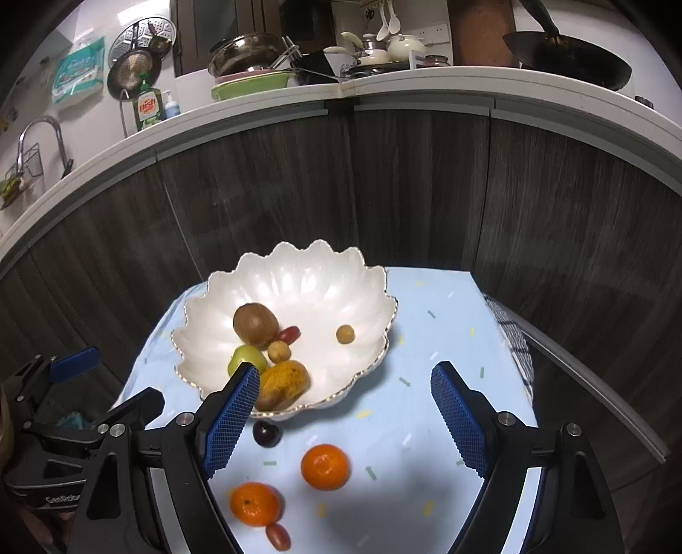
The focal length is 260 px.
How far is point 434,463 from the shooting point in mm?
203

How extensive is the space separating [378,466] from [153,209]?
578mm

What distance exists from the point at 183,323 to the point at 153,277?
0.661ft

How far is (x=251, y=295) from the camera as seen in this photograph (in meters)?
0.393

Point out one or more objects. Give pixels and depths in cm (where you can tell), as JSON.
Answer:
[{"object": "white scalloped bowl", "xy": [324, 277], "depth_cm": 39.7}, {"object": "checked towel", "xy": [514, 345], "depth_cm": 29.1}, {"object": "red grape tomato", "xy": [278, 536]}, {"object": "dark plum", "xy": [267, 434], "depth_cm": 22.9}]

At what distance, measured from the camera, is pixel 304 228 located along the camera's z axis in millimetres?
646

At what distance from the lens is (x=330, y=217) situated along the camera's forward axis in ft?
2.214

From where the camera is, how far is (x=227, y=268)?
1.909ft

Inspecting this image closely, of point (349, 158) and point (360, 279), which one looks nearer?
point (360, 279)

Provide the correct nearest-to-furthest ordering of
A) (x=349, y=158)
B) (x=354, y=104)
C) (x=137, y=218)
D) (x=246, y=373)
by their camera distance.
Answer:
(x=246, y=373), (x=137, y=218), (x=354, y=104), (x=349, y=158)

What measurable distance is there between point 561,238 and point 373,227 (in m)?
0.466

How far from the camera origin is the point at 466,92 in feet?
0.876

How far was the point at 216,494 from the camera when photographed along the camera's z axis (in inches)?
7.37

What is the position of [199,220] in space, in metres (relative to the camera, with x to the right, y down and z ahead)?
(-0.312, -0.157, 0.487)

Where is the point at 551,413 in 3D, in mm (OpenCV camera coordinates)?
(412, 238, 361)

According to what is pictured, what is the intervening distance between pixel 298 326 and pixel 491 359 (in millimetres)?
260

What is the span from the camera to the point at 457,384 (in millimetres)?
92

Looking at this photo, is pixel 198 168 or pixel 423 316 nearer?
pixel 423 316
